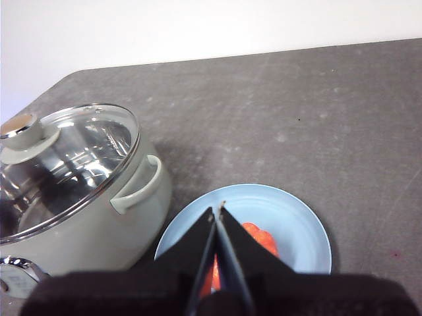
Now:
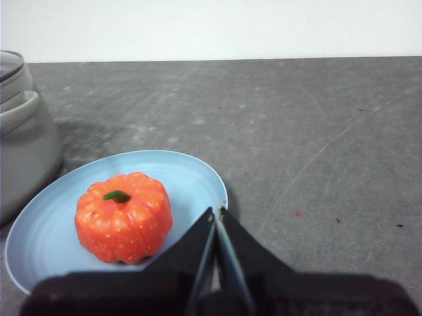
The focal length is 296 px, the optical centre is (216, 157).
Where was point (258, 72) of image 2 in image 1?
[335, 65]
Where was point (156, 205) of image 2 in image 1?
hidden
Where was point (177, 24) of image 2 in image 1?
[244, 18]
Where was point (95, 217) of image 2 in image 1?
hidden
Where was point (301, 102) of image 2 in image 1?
[388, 108]
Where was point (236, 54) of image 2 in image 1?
[307, 42]
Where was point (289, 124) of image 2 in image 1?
[377, 140]
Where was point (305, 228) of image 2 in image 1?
[405, 271]
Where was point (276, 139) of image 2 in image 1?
[365, 160]
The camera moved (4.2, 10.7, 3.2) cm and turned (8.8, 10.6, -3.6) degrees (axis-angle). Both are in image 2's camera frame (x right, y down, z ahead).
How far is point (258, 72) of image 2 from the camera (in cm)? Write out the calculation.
Same point in image 1: (335, 65)
Lens distortion: small
Corrected for the turn = (335, 65) rotated by (-8.8, -10.6, 3.6) degrees = (276, 122)
Parallax in y = 122 - 72 = 50 px
Pixels from centre = 122 - 157 = -35 px
Depth = (focal length * move down - pixels from centre * move ahead) / parallax = (296 * 10.7 - (-35) * 3.2) / 50 = (3167.2 - (-112)) / 50 = 3279.2 / 50 = 65.6 cm
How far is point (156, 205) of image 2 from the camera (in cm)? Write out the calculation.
Same point in image 1: hidden, so can't triangulate
Estimated depth ~ 24.6 cm
